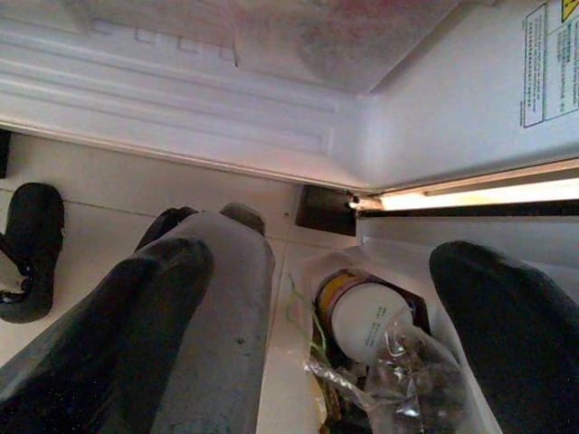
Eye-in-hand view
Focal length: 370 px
Distance from camera to pixel (390, 310): does it exceed 0.23 metres? Return a boolean.
Answer:
True
Could you figure out which of pixel (467, 33) and pixel (238, 141) is farther away?
Answer:
Pixel (238, 141).
Camera distance of pixel (155, 203)? Answer in metres.
Answer:
0.556 metres.
how far away is pixel (380, 136) from the camera in this shot
Answer in metres.
Answer:
0.410 metres.
What's the z-distance of pixel (16, 95) from the camera? Answer in metres.
Answer:
0.413 metres.
